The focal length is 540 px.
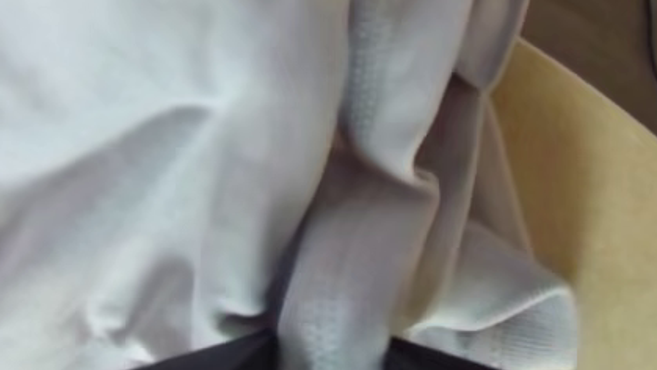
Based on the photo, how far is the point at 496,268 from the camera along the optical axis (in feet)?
0.35

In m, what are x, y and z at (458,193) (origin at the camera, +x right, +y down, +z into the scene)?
(0.026, 0.002, 0.105)

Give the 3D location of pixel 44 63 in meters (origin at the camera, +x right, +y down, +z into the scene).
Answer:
(-0.058, -0.026, 0.098)

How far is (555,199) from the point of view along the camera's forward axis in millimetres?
121

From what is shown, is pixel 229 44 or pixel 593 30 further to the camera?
pixel 593 30

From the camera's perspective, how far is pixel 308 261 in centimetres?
9.7

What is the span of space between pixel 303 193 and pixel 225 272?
0.02 m

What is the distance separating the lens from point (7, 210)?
0.12 metres

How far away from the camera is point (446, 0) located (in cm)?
9.2

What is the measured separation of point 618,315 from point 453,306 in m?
0.05

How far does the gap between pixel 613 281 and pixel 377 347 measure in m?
0.07

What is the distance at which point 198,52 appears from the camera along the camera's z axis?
0.09 metres

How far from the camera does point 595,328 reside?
0.397 ft

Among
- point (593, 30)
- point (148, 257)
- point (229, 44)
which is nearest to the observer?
point (229, 44)

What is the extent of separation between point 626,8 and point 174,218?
3.115ft

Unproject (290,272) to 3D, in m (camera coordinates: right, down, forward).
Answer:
(-0.007, 0.016, 0.100)

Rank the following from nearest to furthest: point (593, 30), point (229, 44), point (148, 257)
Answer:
point (229, 44) < point (148, 257) < point (593, 30)

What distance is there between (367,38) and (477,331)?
6.6 cm

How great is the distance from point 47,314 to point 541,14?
0.92 m

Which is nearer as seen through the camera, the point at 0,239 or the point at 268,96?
the point at 268,96

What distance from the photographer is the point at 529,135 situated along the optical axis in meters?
0.12

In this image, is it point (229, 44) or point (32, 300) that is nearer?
point (229, 44)

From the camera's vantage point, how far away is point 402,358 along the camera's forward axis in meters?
0.09
